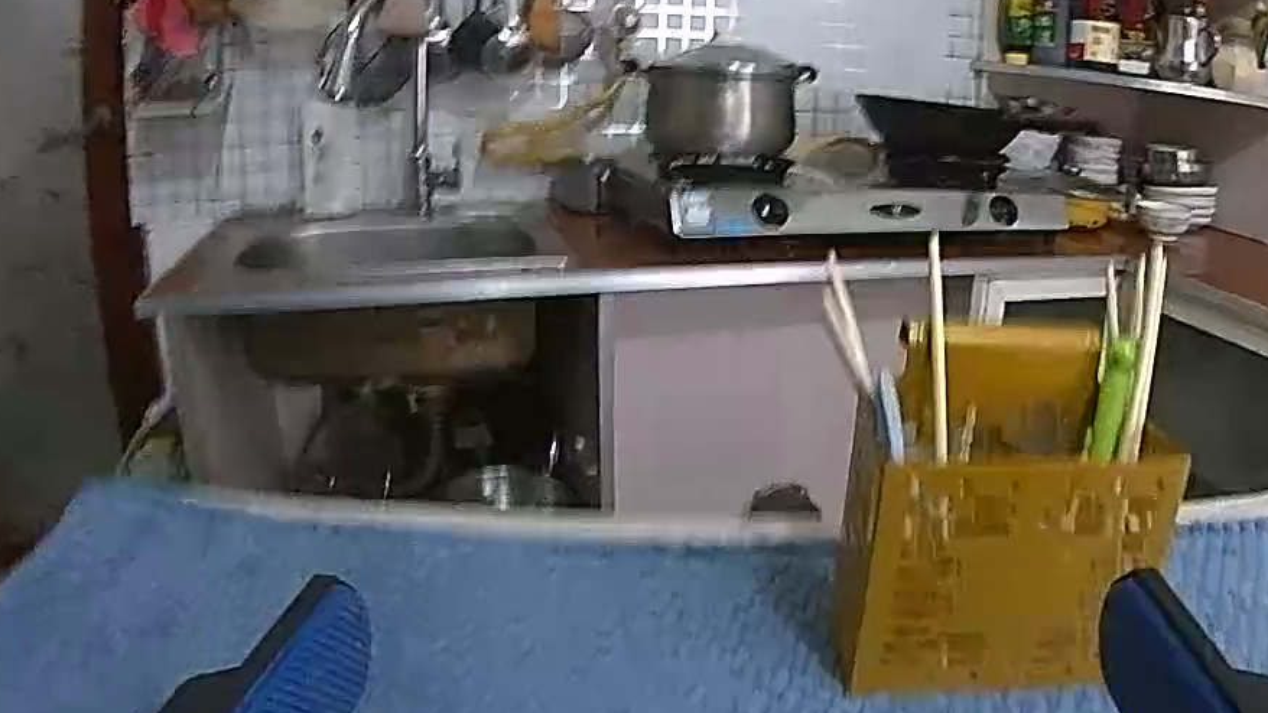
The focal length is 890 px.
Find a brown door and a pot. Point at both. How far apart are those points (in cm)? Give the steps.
Brown door: pixel (6, 64), depth ≈ 124.3 cm
Pot: pixel (730, 107), depth ≈ 133.6 cm
Difference across the image ≈ 140.8 cm
Depth difference = 133.6 − 124.3 = 9.3 cm
Total distance = √(difference across the image² + depth difference²) = √(140.8² + 9.3²) = 141.1 cm
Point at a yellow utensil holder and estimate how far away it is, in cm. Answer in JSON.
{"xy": [1002, 569], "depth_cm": 38.5}
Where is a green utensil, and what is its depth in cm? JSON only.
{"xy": [1112, 397], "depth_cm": 42.5}
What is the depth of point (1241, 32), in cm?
159.6
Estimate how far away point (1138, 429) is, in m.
0.421
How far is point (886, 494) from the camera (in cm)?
37.2
